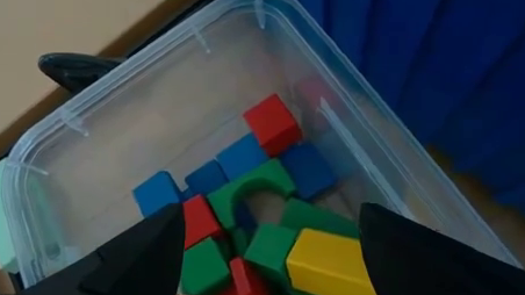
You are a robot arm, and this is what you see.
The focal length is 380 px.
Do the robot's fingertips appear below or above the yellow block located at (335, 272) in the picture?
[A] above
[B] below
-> A
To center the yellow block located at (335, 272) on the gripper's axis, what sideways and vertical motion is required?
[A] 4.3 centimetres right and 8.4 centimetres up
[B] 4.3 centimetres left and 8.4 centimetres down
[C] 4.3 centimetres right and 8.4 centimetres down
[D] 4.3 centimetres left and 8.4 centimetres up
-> C
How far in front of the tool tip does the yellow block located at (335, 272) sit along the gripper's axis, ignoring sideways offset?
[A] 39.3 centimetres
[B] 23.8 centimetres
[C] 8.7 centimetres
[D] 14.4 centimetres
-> C
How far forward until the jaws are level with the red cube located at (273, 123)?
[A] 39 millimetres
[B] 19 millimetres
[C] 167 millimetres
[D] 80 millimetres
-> C
